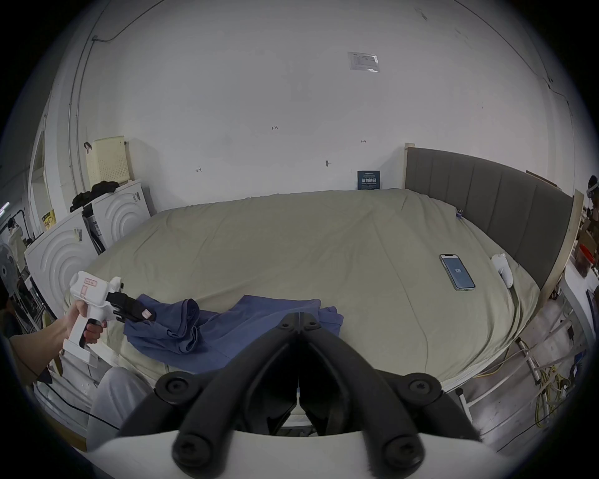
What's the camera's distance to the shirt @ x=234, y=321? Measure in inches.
12.1in

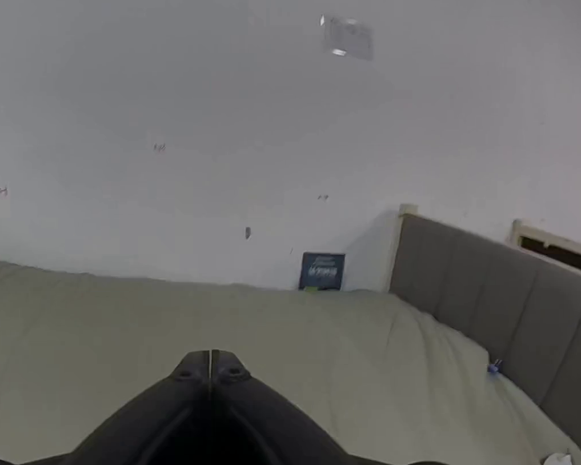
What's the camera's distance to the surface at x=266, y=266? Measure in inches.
48.5in

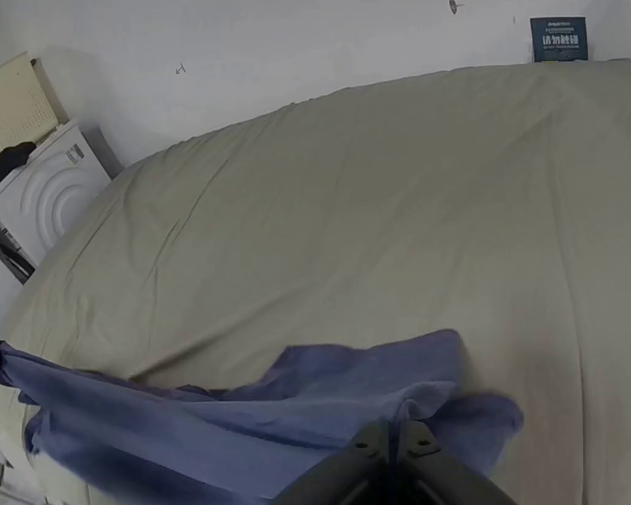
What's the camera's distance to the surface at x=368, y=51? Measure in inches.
39.1in

